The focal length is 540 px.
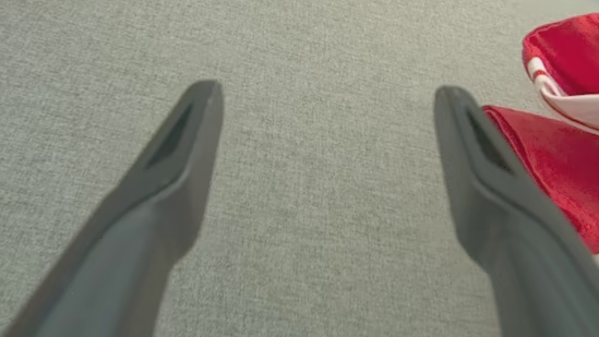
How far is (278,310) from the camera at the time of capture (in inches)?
8.59

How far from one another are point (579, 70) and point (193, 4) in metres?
0.210

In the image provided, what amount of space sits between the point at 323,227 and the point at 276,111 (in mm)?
64

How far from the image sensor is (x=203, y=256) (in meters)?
0.219

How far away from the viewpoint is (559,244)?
7.4 cm

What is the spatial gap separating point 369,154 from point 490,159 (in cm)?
18.2

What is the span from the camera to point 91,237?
7.5 cm

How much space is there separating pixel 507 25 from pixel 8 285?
364 millimetres

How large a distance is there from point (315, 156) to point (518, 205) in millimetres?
183

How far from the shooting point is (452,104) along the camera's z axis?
0.098 meters

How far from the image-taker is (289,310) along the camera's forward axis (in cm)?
22.0

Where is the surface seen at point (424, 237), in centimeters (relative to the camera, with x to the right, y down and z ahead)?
(5.8, 3.1, 25.4)

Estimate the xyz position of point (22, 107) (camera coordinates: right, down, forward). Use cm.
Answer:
(-11.9, -2.6, 22.7)

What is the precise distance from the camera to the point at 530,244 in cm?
7.5

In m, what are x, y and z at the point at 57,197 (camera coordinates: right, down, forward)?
(-0.094, 0.011, 0.212)

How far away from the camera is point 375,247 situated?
0.244 meters

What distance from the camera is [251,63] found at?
282 millimetres
